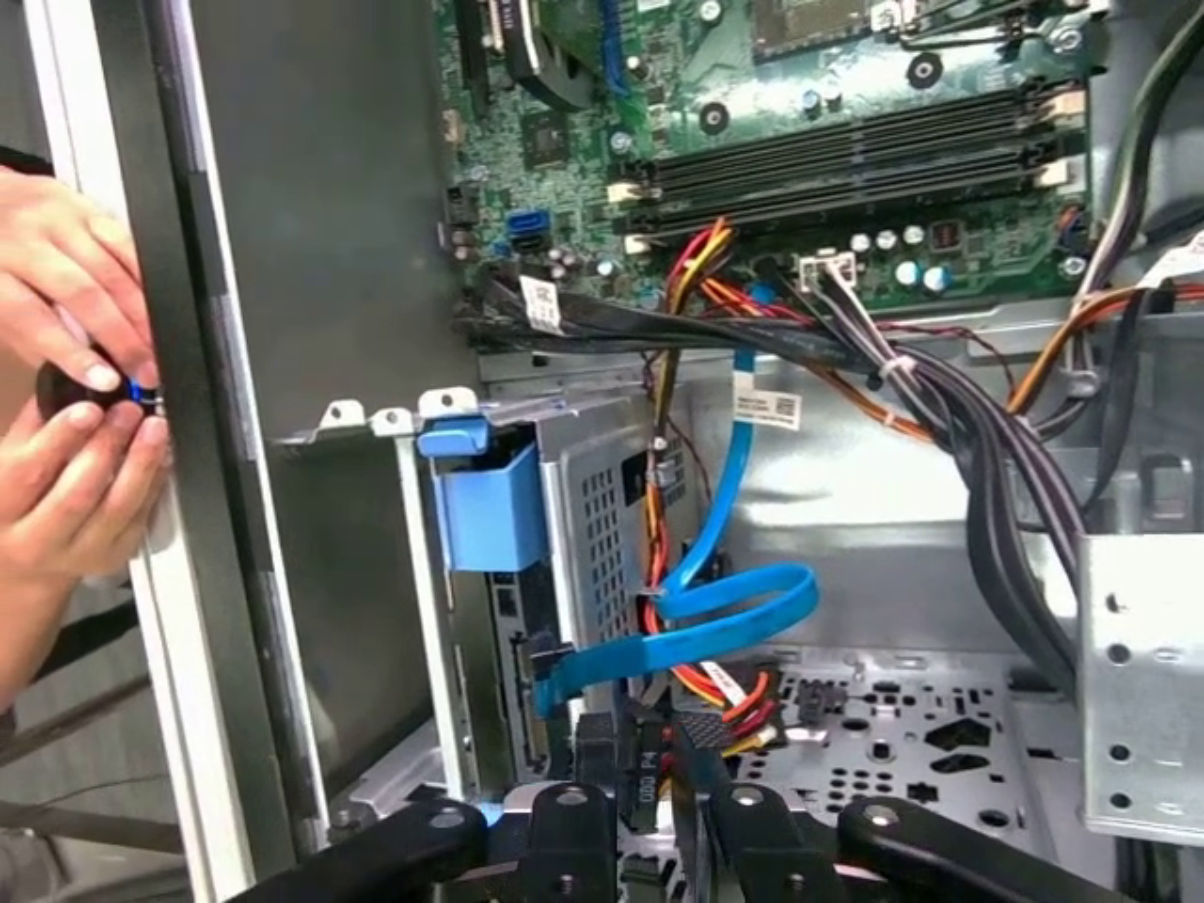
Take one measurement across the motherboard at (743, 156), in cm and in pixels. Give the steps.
Actual span: about 24.3 cm
Endpoints: (450, 156), (1088, 156)
Apparent span = 1088 - 450 = 638 px
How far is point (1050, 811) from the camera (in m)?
0.204
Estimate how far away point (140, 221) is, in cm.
19.5
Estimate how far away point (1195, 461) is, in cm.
17.3
